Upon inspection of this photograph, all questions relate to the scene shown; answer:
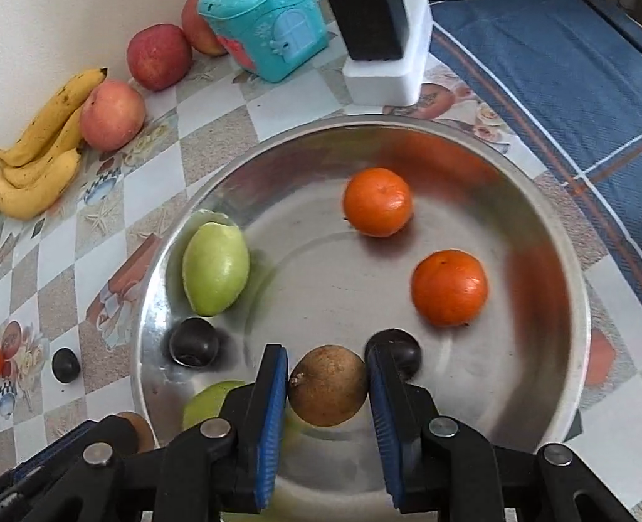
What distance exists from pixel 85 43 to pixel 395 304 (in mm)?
461

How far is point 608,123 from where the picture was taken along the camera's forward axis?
187mm

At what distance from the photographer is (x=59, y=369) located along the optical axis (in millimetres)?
234

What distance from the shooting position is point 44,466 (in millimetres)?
102

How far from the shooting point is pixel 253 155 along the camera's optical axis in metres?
0.222

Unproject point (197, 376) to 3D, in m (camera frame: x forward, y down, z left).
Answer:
(0.208, 0.067, 0.072)

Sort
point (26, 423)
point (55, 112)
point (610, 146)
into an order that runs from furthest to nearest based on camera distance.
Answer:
point (55, 112), point (26, 423), point (610, 146)

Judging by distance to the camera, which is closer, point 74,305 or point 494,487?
point 494,487

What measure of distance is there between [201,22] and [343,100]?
181mm

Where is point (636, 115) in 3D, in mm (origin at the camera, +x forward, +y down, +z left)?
(181, -98, -214)

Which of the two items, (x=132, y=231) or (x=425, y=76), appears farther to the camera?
(x=132, y=231)

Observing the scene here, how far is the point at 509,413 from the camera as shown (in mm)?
147

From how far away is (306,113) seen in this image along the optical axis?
0.889 ft

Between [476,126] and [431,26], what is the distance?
0.119 meters

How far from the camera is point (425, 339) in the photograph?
0.181 metres

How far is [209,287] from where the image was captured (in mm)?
200

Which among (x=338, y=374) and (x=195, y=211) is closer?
(x=338, y=374)

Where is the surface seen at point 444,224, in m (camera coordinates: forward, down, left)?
(0.199, -0.020, -0.066)

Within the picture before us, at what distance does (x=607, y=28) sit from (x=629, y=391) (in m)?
0.291

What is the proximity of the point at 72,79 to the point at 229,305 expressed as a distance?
338 mm

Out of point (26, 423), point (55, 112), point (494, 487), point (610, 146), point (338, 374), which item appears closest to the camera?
point (494, 487)

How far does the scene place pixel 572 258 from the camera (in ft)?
0.454

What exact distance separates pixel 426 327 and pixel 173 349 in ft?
0.448
